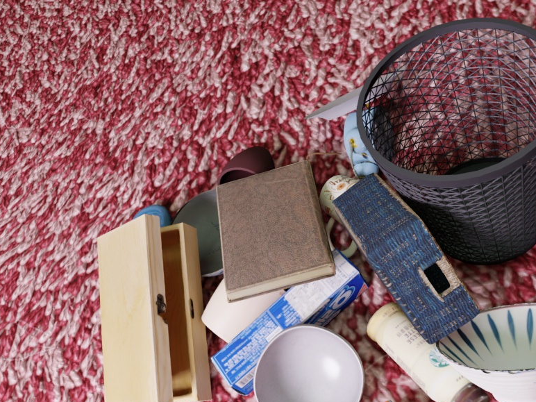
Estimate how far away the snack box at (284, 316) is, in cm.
85.4
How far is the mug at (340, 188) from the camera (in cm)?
90.3
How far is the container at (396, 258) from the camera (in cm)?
75.7
